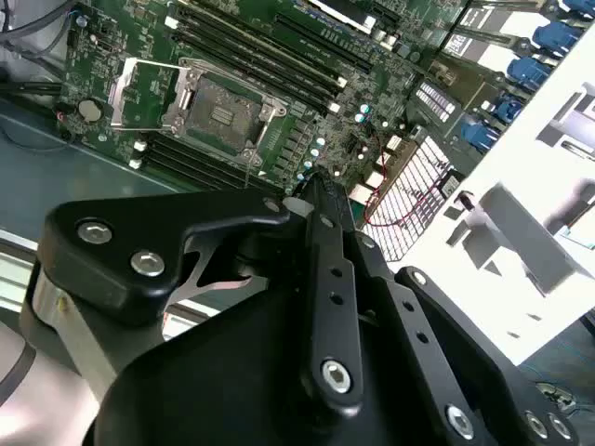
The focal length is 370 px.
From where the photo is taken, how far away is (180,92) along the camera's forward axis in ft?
1.069

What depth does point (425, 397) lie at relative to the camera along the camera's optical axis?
2.70 inches

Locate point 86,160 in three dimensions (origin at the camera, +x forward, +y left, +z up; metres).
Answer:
(0.351, 0.201, 0.057)

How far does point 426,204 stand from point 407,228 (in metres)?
0.020

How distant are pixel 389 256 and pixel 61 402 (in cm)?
37.8

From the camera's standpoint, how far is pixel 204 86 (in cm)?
32.7

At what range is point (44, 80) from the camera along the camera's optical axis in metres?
0.348

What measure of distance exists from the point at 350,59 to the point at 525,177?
0.736ft

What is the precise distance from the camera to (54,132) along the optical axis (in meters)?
0.359

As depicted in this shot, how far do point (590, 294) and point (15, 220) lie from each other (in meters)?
0.616

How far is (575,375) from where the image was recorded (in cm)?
178.8

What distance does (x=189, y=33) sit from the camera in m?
0.304

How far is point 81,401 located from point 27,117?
30.3 centimetres

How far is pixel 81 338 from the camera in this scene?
0.072 metres

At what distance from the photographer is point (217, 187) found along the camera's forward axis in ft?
1.254

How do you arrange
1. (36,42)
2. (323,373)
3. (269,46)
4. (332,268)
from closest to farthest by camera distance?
(323,373) → (332,268) → (269,46) → (36,42)

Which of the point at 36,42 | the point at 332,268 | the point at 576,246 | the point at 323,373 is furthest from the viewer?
the point at 576,246

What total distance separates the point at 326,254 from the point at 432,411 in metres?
0.046

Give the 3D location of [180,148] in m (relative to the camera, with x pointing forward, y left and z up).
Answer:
(0.359, 0.113, 0.070)

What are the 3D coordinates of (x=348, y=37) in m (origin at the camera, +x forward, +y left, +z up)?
(0.303, -0.043, 0.151)

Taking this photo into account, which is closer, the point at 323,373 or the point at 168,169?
the point at 323,373

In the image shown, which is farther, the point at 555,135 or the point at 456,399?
the point at 555,135

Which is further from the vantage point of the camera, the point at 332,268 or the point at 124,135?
the point at 124,135
